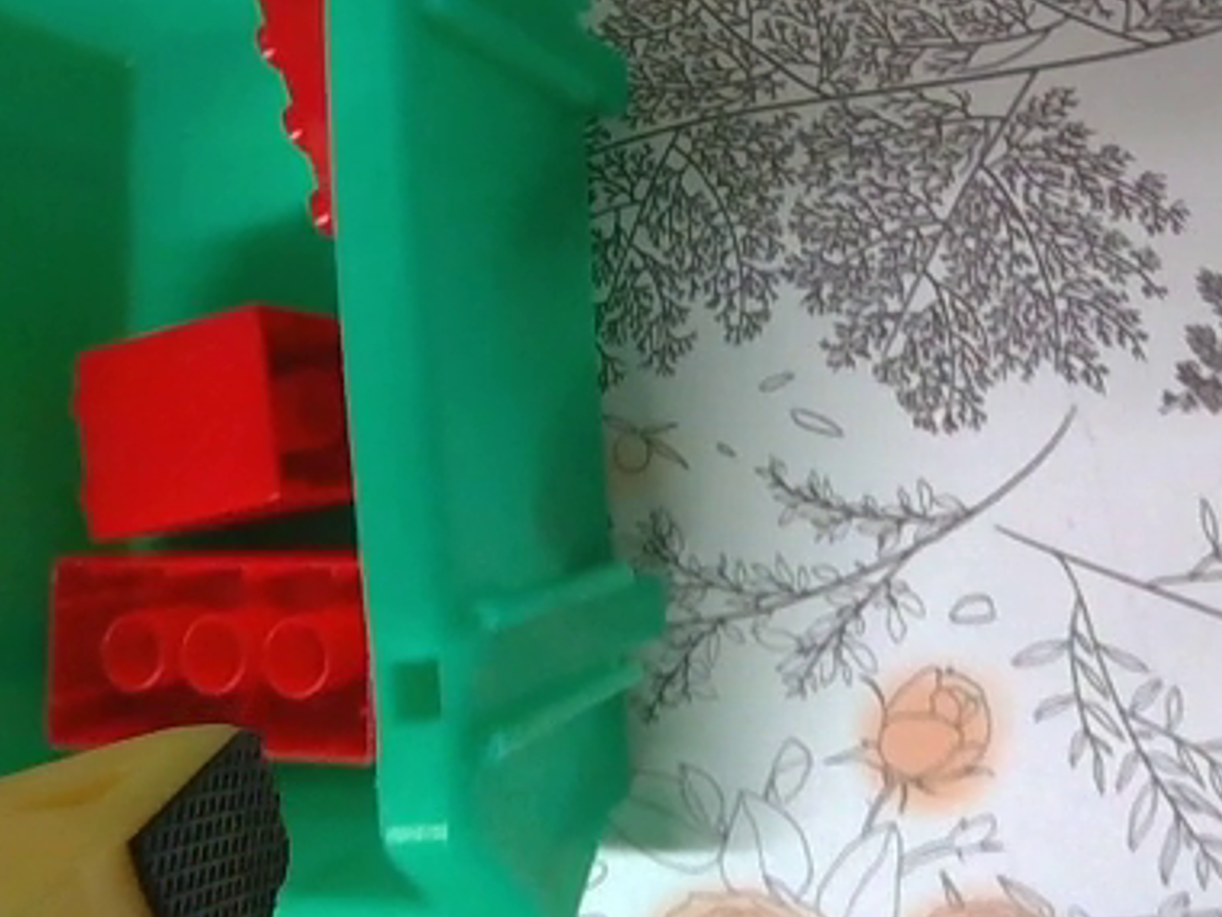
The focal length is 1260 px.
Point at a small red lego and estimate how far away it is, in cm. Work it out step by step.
Location: (210, 419)
Endpoints: (200, 319), (223, 523)
Size in pixels = √((223 - 200)² + (523 - 319)²) = 205 px
Actual size ≈ 3.3 cm
Distance from the camera = focal length × actual size / size in pixels = 1260 × 3.3 / 205 = 20.3 cm
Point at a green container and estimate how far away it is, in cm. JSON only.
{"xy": [8, 152], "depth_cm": 22.4}
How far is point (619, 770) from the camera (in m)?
0.206
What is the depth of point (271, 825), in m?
0.093
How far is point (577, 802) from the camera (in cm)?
18.6
